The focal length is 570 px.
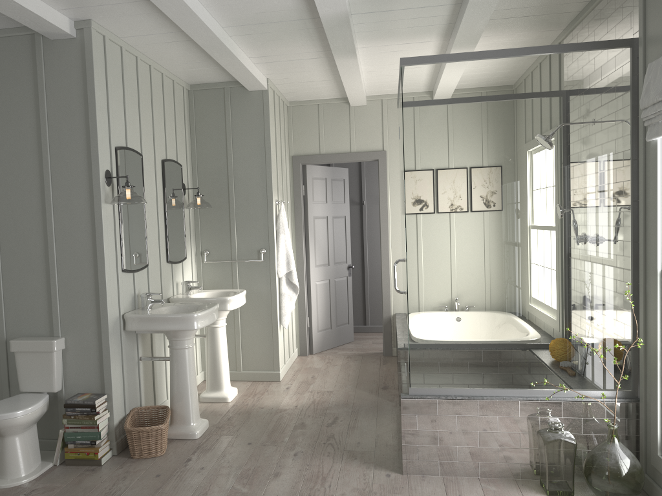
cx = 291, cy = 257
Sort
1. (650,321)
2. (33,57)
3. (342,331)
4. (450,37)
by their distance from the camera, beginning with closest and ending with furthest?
(650,321)
(33,57)
(450,37)
(342,331)

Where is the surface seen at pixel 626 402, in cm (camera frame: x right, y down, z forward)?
(189, 82, 322)

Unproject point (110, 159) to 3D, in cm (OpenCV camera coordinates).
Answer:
(-119, -64, 377)

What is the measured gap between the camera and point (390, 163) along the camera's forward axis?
6.04 meters

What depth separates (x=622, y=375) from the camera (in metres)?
3.09

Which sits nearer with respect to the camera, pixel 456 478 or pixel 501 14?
pixel 456 478

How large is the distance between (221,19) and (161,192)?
1.50 metres

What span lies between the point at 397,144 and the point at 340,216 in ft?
3.78

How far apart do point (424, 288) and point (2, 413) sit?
2.53 meters

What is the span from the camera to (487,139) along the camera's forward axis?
10.3 ft

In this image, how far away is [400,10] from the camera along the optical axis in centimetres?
359

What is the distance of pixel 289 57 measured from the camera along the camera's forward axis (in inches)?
178

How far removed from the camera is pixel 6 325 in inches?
150

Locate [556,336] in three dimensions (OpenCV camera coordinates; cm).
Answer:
(145, 43, 313)

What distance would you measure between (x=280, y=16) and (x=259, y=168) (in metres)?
1.78

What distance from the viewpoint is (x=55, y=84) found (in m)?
3.63

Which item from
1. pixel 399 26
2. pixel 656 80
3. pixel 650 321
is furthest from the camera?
pixel 399 26

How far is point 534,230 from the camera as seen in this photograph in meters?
3.12

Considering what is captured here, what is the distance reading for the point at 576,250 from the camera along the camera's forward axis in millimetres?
3086

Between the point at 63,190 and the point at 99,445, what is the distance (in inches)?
64.3

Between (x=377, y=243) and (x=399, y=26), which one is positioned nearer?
(x=399, y=26)

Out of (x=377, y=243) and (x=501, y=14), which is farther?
(x=377, y=243)

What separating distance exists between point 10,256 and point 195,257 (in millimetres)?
1860
